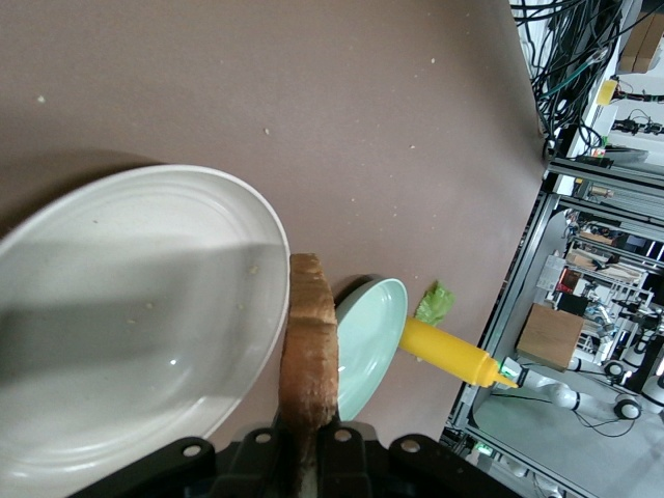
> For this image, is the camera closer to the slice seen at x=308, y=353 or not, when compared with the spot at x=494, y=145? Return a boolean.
True
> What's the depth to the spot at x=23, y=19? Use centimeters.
15.1 cm
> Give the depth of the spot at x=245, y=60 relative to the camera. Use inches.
9.2 in
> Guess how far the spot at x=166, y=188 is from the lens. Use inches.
8.1 in
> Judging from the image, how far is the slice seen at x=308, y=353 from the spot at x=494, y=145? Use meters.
0.687 m
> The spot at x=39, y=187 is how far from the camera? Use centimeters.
17.3 cm
